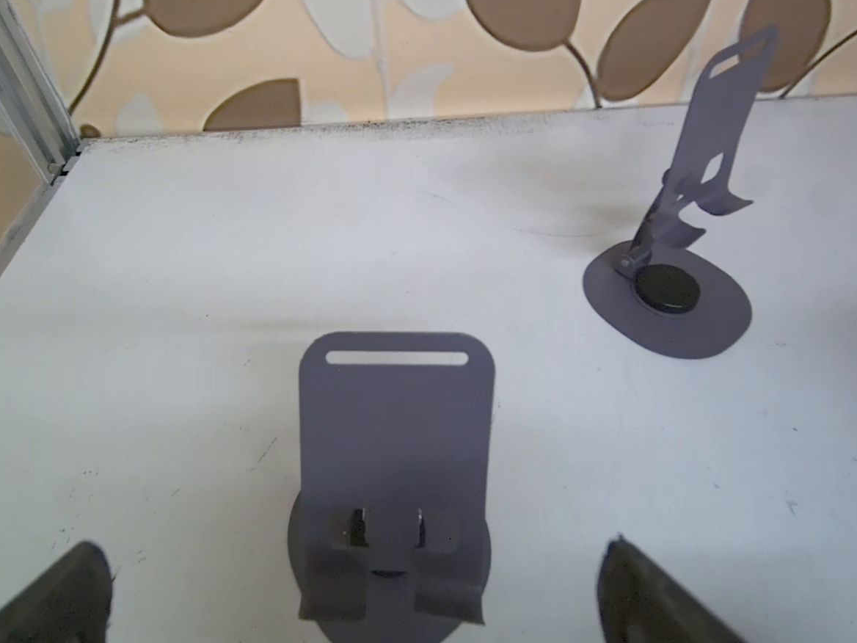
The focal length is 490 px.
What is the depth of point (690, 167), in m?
0.23
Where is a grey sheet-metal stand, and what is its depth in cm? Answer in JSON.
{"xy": [389, 533], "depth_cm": 15.2}
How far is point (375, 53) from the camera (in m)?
0.42
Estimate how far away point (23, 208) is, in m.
0.46
